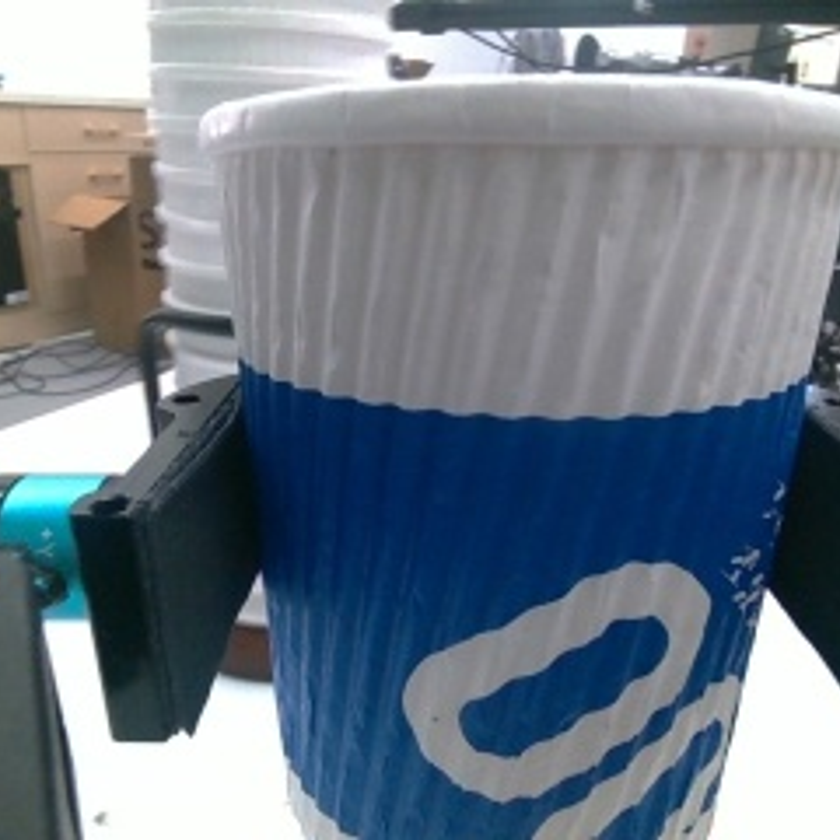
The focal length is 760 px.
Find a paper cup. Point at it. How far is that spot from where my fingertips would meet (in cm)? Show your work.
Where the fingertips would meet: at (498, 469), depth: about 11.4 cm
Paper cup: at (533, 250), depth: about 5.7 cm
Forward = object depth - fingertip depth = 5.7 - 11.4 = -5.7 cm
Right of the fingertips: about -0.2 cm
Down from the fingertips: about -2.0 cm
Distance = sqrt(forward^2 + right^2 + down^2) = sqrt((-5.7)^2 + (-0.2)^2 + (-2.0)^2) = 6.0 cm
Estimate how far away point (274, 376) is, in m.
0.07
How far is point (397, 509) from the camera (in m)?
0.07
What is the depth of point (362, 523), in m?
0.07
